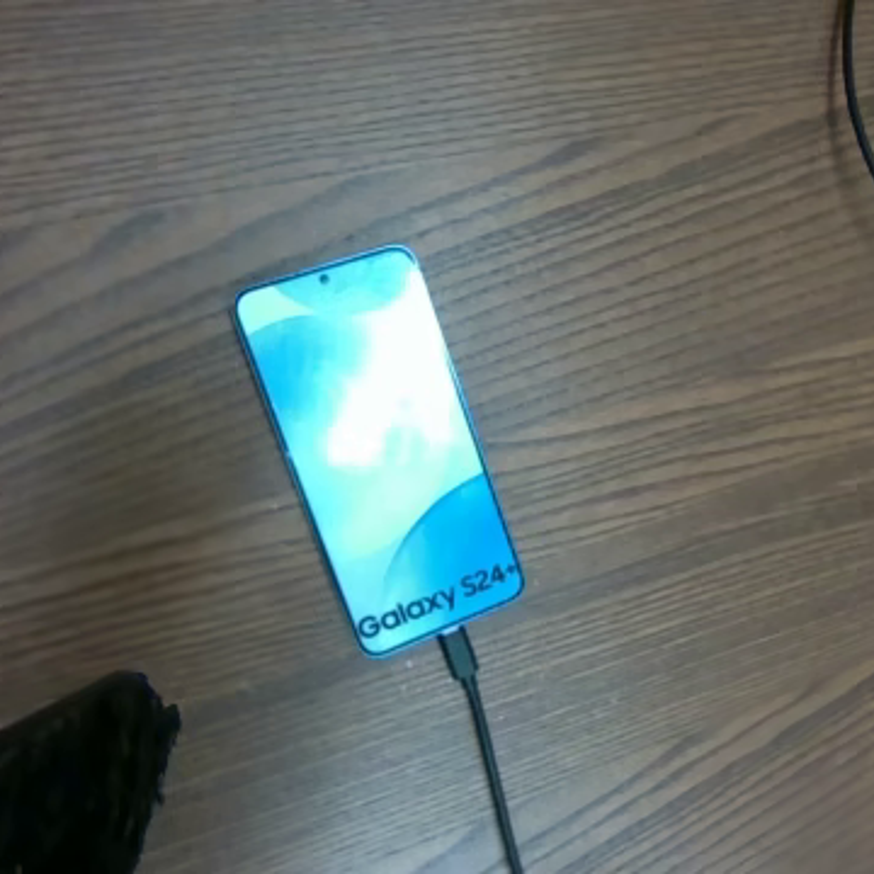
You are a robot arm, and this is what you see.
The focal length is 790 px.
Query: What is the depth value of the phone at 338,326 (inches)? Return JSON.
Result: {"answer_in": 12.4}
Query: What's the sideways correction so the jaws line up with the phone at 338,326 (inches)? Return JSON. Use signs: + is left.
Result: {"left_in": 3.3}
